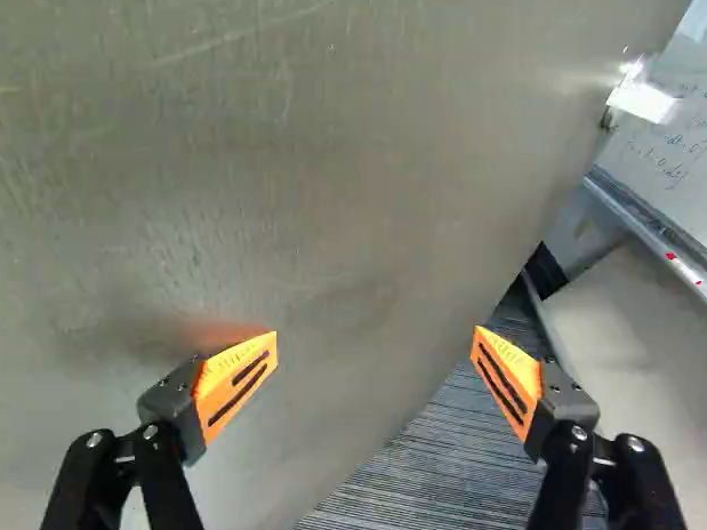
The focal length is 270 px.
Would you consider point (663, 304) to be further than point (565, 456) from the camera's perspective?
Yes

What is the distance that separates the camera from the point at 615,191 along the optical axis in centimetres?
98.1

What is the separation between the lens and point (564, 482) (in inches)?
3.21

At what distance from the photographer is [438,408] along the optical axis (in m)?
0.994

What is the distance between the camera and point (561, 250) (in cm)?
162.0

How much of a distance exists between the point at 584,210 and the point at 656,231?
82.4cm

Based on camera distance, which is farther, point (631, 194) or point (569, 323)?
point (569, 323)

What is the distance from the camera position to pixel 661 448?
0.723m

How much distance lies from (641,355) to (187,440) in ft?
4.350

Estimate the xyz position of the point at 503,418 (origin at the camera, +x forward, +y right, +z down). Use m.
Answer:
(0.984, 0.566, 0.582)

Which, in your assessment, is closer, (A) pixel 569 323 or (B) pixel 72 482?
(B) pixel 72 482

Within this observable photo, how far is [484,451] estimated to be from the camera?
0.894m

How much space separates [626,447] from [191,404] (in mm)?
170

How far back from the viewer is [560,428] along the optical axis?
102 millimetres

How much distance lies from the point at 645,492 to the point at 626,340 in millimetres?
1266

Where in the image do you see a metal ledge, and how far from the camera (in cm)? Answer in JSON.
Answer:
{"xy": [645, 224], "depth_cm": 81.6}

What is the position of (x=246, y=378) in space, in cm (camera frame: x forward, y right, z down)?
(15.8, -6.2, 6.6)

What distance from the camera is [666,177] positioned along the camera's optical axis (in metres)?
0.794
